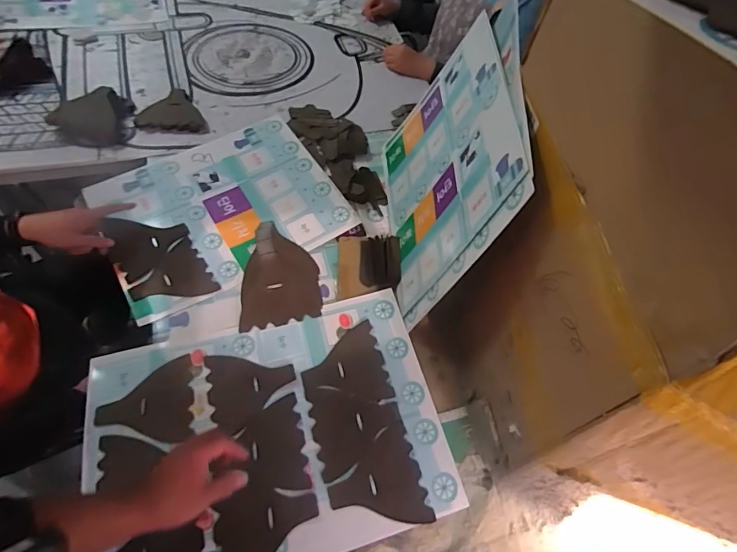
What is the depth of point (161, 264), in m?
0.804
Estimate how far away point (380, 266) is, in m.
0.873
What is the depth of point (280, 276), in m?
0.831
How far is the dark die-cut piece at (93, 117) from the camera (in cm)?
105.8
